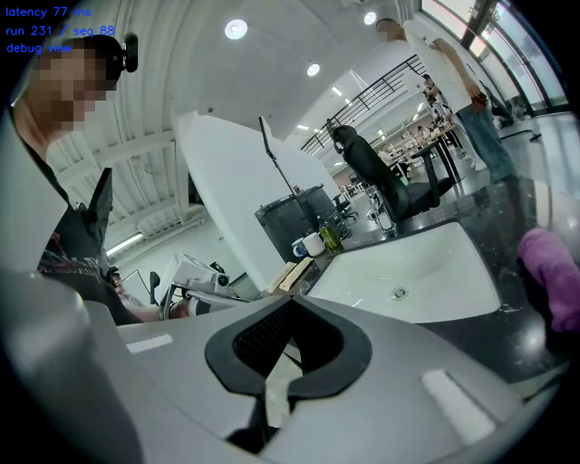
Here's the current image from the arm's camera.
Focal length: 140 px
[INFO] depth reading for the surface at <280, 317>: 3 inches
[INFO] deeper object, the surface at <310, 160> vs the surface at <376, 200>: the surface at <310, 160>
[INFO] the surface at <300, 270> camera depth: 22 inches
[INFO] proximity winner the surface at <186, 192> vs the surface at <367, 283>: the surface at <367, 283>
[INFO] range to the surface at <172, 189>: 87 inches
